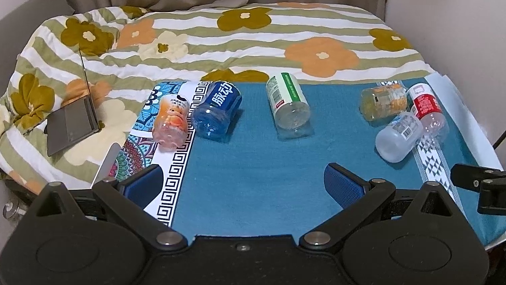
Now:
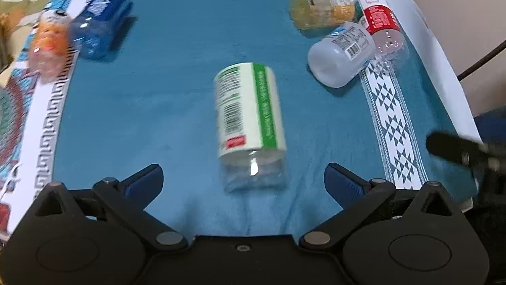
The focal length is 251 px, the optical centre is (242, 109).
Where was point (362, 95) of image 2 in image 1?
[416, 166]
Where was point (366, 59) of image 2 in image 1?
[417, 138]
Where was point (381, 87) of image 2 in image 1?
[430, 159]
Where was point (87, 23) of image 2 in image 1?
[210, 110]
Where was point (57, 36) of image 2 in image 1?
[181, 116]
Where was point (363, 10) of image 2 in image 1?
[413, 100]
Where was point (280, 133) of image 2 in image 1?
hidden
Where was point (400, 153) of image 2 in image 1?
hidden
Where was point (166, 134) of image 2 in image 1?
[275, 198]
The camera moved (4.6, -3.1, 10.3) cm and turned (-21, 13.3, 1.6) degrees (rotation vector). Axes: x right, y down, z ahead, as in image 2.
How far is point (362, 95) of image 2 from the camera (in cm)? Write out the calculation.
Same point in image 1: (416, 166)
Lens distortion: too large to triangulate
Depth by eye ≈ 30.0 cm
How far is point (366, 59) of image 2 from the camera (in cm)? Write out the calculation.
Same point in image 1: (417, 138)
Lens distortion: too large to triangulate
Depth by eye ≈ 26.9 cm
